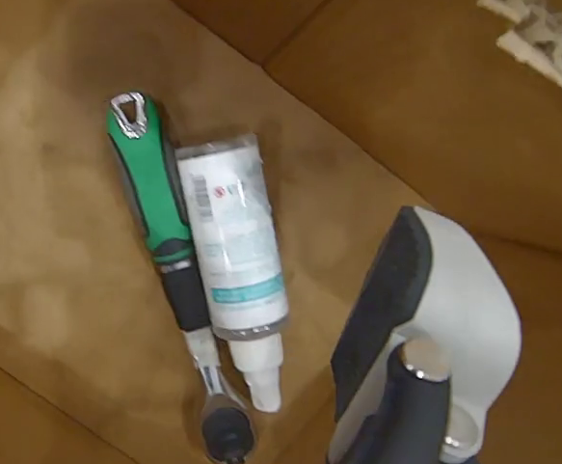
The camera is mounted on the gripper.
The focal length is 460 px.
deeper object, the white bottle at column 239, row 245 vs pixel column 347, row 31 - the white bottle at column 239, row 245
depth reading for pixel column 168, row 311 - 25.6 cm
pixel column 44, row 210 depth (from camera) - 23.3 cm
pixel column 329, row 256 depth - 26.7 cm
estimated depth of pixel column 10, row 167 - 22.5 cm
